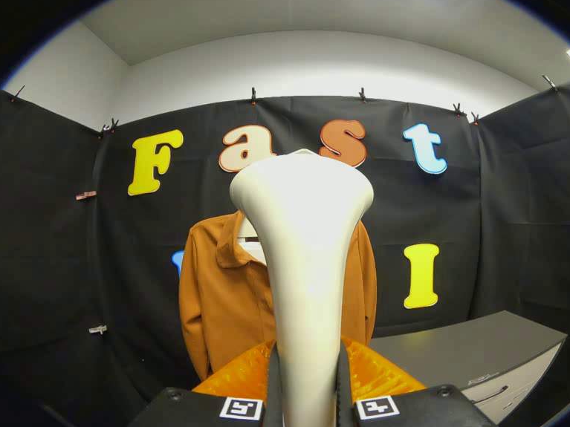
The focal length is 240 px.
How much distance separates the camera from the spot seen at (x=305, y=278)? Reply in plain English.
Looks like 4.3 inches.

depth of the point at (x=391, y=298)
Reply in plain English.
Roughly 33.1 inches.

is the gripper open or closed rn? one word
Closed

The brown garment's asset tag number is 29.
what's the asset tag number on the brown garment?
It's 29

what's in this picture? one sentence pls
A gripper with orange fingers has a tall white object between them, in front of a brown collared garment and a black backdrop with colorful letters.

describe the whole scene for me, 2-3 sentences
A wide-angle view shows a black cloth backdrop clipped up in front of pale walls, with colorful letters including the word "Fast" on it. A brown collared garment hangs in front of the cloth, partly hidden by a tall white object with a flared top between the gripper's orange fingers. A grey-topped cabinet with a handle on its front sits at the lower right.

